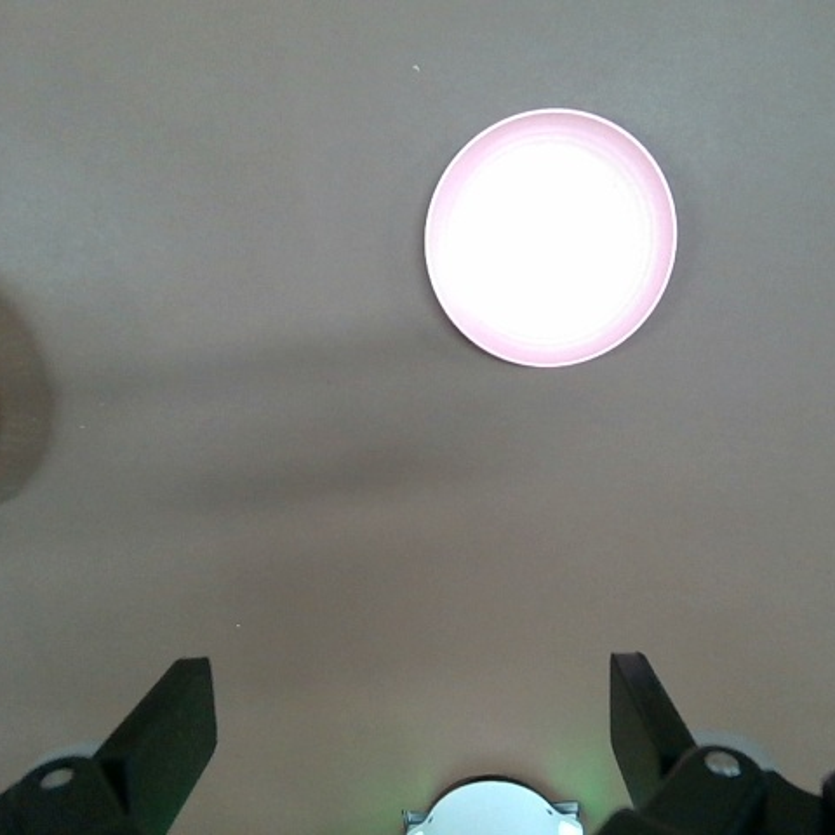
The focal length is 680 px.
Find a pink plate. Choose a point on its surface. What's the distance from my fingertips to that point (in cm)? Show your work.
Where the fingertips would meet: pixel (412, 665), depth ≈ 16.4 cm
Pink plate: pixel (552, 237), depth ≈ 53.7 cm
Ahead = object depth - fingertip depth = 53.7 - 16.4 = 37.3 cm
Right of the fingertips ≈ 8.7 cm
Down from the fingertips ≈ -20.6 cm
Straight-line distance = √(ahead² + right² + down²) = √(37.3² + 8.7² + (-20.6)²) = 43.5 cm
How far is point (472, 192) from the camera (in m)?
0.528
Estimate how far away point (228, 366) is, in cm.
58.3
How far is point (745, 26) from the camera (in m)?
0.501
